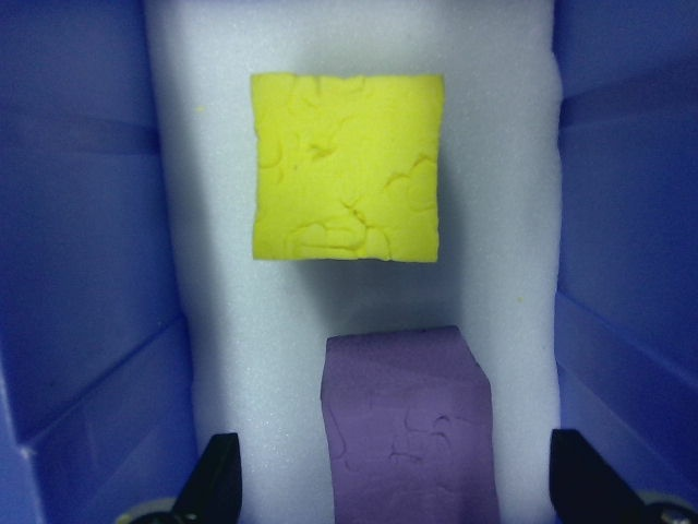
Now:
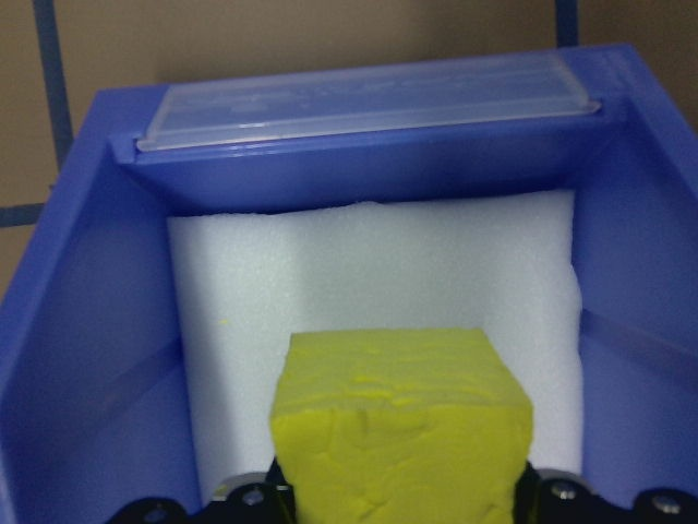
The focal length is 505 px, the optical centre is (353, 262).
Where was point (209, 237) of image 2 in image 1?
[185, 15]
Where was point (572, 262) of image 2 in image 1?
[553, 50]
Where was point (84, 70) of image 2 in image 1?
out of view
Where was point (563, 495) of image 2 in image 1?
on the gripper
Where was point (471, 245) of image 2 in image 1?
[453, 29]
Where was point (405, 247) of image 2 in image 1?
[385, 31]
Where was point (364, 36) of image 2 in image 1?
out of view
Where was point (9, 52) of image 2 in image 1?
out of view
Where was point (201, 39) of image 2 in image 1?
out of view
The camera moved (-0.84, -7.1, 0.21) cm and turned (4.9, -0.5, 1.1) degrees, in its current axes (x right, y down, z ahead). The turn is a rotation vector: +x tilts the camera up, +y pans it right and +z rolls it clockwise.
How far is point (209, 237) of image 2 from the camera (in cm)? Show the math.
Match in image 1: (185, 15)
Lens distortion: small
Without the rotation = (185, 15) rotated by (-4.9, 0.5, -1.1) degrees = (192, 70)
Disparity in y = 70 - 237 = -167 px
Pixels from centre = 70 - 262 = -192 px
Depth = (focal length × move down - pixels from centre × move ahead) / disparity = (505 × (-7.1) - (-192) × 0.21) / (-167) = (-3585.5 - (-40.32)) / (-167) = -3545.18 / (-167) = 21.2 cm
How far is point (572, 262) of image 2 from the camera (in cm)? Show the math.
Match in image 1: (553, 50)
Lens distortion: small
Without the rotation = (553, 50) rotated by (-4.9, 0.5, -1.1) degrees = (548, 95)
Disparity in y = 95 - 262 = -167 px
Pixels from centre = 95 - 262 = -167 px
Depth = (focal length × move down - pixels from centre × move ahead) / disparity = (505 × (-7.1) - (-167) × 0.21) / (-167) = (-3585.5 - (-35.07)) / (-167) = -3550.43 / (-167) = 21.3 cm
